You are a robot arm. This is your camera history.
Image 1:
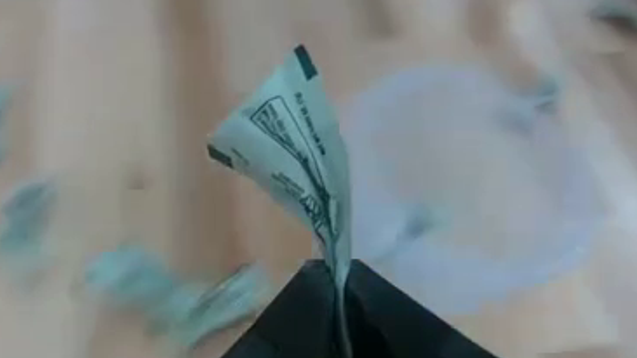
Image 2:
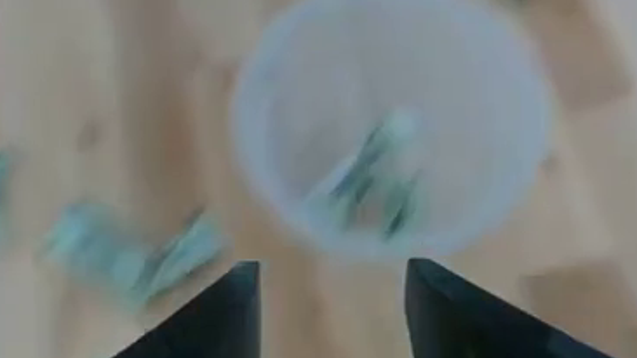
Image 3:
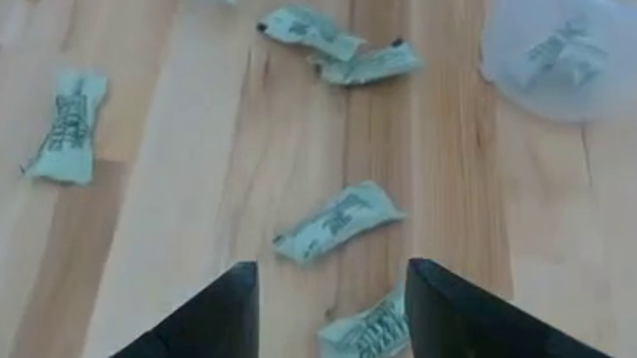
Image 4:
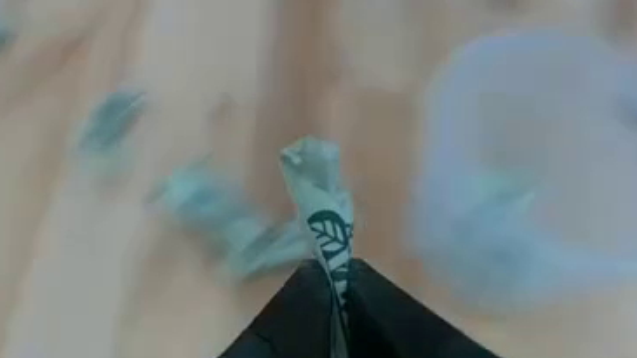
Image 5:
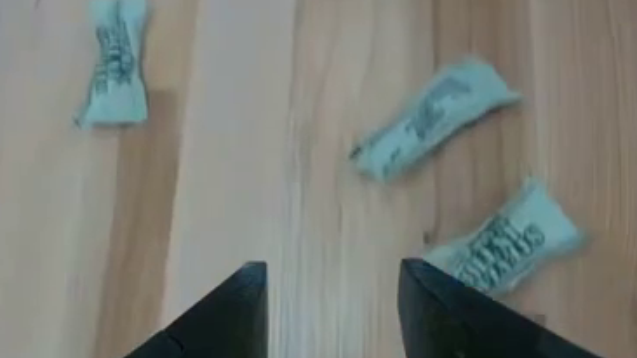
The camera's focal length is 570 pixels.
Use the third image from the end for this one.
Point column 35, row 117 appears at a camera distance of 26.6 centimeters.
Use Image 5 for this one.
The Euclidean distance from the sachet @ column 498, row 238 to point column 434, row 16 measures 8.8 centimeters.
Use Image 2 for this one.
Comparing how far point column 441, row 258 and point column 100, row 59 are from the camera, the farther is point column 100, row 59.
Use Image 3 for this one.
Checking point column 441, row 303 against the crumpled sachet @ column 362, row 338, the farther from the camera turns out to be the crumpled sachet @ column 362, row 338.
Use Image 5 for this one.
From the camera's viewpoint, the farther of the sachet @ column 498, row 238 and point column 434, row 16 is point column 434, row 16.
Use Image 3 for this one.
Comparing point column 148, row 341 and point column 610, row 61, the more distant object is point column 610, row 61.
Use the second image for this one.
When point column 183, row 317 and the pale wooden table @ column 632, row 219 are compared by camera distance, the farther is the pale wooden table @ column 632, row 219.
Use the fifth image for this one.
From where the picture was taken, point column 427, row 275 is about 9.8 centimeters away.
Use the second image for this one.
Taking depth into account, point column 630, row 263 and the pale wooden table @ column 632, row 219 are 2.1 centimeters apart.
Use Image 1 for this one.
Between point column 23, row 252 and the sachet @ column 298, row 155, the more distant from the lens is point column 23, row 252.
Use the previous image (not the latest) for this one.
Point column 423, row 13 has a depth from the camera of 36.1 centimeters.
